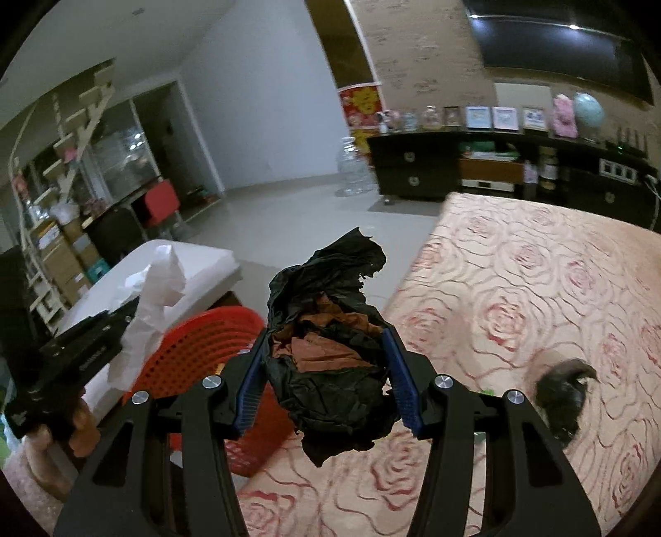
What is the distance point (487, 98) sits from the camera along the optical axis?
3.425 ft

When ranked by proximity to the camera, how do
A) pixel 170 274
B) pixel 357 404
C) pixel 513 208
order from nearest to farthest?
pixel 357 404, pixel 170 274, pixel 513 208

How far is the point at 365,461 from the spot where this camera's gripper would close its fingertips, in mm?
140

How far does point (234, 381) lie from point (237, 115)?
307.5 centimetres

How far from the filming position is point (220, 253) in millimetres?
584

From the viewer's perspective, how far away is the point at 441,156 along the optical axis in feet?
3.702

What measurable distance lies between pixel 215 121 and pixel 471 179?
3.026 m

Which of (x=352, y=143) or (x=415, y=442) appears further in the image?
(x=352, y=143)

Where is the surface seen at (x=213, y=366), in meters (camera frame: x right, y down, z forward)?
(-0.176, 0.144, 0.345)

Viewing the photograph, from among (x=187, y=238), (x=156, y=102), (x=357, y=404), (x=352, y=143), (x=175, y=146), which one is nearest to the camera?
(x=357, y=404)

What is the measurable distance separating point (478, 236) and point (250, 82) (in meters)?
2.648

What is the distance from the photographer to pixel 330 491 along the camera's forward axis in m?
0.158

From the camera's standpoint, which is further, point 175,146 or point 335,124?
point 175,146

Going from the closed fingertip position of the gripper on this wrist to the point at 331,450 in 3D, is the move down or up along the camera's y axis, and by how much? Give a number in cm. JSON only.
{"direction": "down", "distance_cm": 3.6}

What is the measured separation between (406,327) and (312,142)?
2.207 m

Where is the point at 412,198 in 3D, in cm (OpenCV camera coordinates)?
(52.9, -46.3, 150.7)

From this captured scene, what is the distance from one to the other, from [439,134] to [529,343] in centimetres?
120.2

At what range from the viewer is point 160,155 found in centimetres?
363.4

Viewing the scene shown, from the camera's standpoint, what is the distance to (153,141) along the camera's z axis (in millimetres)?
3431

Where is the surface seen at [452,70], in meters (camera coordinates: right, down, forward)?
(0.763, -1.238, 1.054)

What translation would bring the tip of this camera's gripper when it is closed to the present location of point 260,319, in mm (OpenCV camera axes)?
(-77, 16, 145)

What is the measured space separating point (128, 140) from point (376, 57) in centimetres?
315.0

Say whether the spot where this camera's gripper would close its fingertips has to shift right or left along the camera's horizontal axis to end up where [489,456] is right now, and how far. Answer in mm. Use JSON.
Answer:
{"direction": "right", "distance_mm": 51}

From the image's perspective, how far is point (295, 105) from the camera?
1.912 metres

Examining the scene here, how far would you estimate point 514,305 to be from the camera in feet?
0.823

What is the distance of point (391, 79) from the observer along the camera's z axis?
1.324 m

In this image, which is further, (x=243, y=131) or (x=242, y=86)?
(x=243, y=131)
